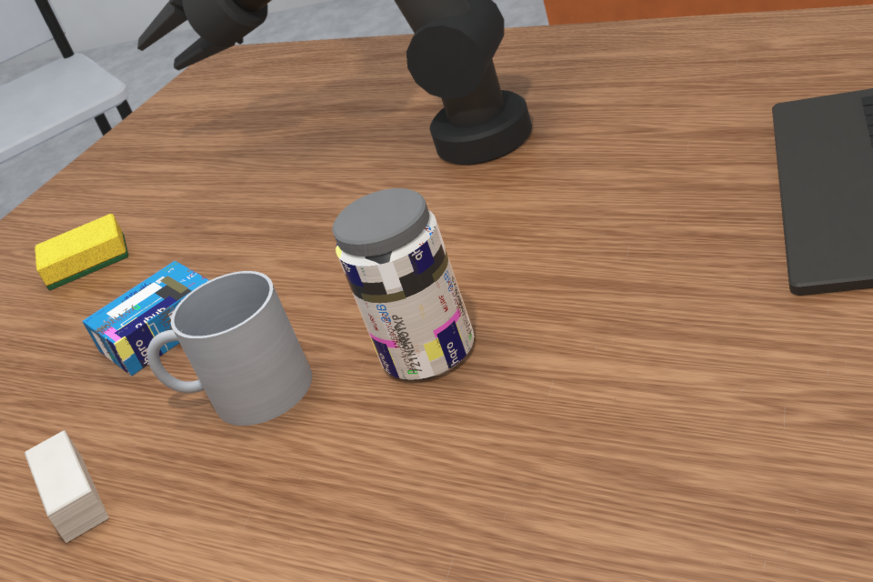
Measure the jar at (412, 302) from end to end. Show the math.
True size ≈ 15.7 cm
Endpoints: (369, 194), (441, 373)
Apparent size = √((441 − 369)² + (373 − 194)²) = 193 px
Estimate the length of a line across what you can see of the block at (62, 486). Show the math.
True size ≈ 4.0 cm
Endpoints: (41, 497), (89, 475)
Apparent size = √((89 − 41)² + (497 − 475)²) = 53 px
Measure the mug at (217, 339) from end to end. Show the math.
True size ≈ 12.7 cm
Endpoints: (195, 289), (255, 424)
Apparent size = √((255 − 195)² + (424 − 289)²) = 148 px
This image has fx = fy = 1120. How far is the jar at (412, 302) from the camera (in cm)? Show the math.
Depth = focal length × true size / apparent size = 1120 × 15.7 / 193 = 91.1 cm
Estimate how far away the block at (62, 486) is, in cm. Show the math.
Depth = focal length × true size / apparent size = 1120 × 4.0 / 53 = 84.5 cm
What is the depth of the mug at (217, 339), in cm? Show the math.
Depth = focal length × true size / apparent size = 1120 × 12.7 / 148 = 96.1 cm
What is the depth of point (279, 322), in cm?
92.3
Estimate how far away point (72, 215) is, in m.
1.39
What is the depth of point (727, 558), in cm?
69.8
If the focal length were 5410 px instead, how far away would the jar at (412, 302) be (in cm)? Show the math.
Depth = focal length × true size / apparent size = 5410 × 15.7 / 193 = 440.1 cm
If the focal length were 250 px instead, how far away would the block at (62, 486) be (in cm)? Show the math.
Depth = focal length × true size / apparent size = 250 × 4.0 / 53 = 18.9 cm
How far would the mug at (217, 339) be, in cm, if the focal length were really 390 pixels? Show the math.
Depth = focal length × true size / apparent size = 390 × 12.7 / 148 = 33.5 cm
